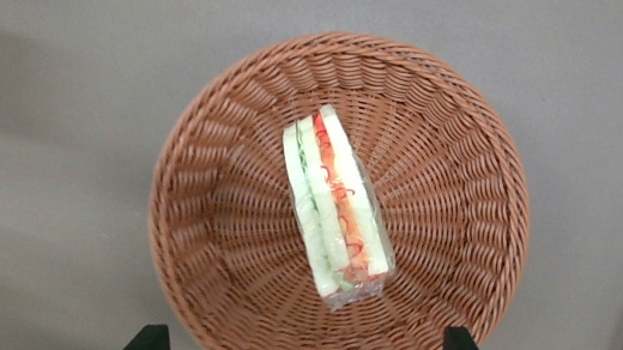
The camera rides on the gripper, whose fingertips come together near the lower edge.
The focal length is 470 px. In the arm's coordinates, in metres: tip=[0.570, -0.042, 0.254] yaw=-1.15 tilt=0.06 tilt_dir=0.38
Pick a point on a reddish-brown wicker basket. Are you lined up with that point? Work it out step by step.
Reddish-brown wicker basket: pixel (435, 149)
Going straight down, the gripper lands at: (323, 246)
Gap right in the picture ≈ 0.091 m
Gap up in the picture ≈ 0.058 m
Picture right, in the arm's axes = (cos(yaw), sin(yaw)) = (cos(-1.15), sin(-1.15)) = (0.408, -0.913)
Picture up, in the arm's axes = (-sin(yaw), cos(yaw)) = (0.913, 0.408)
Move = gap right · picture right + gap up · picture up = 0.091 · (0.408, -0.913) + 0.058 · (0.913, 0.408) = (0.090, -0.059) m
New position = tip + move = (0.570, -0.042) + (0.090, -0.059) = (0.660, -0.101) m
Length of the move = √(0.090² + (-0.059)²) = 0.108 m
Lined up (within 0.02 m)? 0.108 ≥ 0.02, so no
